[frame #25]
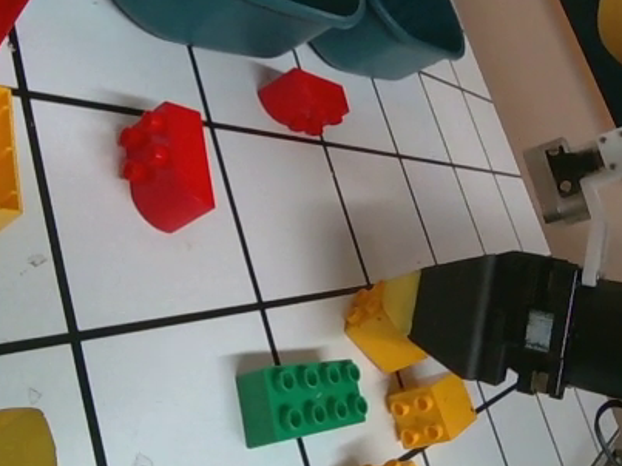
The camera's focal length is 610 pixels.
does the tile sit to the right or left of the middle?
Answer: left
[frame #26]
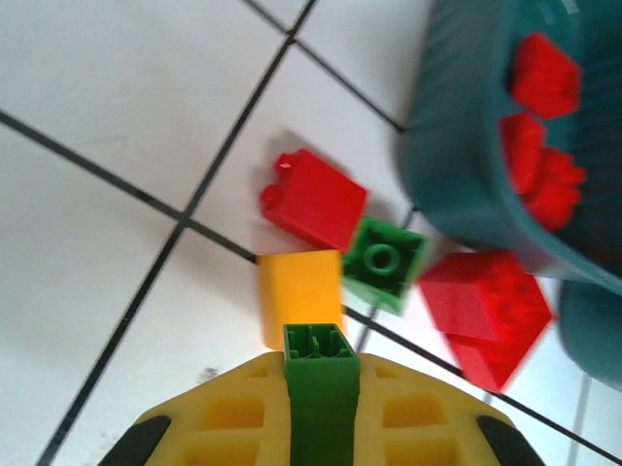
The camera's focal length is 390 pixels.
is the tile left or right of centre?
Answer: left
